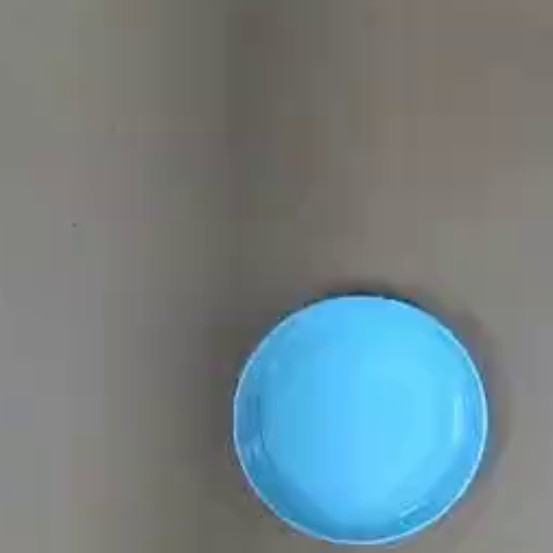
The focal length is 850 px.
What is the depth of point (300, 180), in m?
0.666
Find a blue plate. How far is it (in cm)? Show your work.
Position in the image: (359, 418)
Edge pixels: (234, 419), (486, 419)
Apparent size = 486 - 234 = 252 px
True size ≈ 20.0 cm
Depth = focal length × true size / apparent size = 850 × 20.0 / 252 = 67.5 cm
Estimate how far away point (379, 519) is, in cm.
69.4
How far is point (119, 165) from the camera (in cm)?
66.4
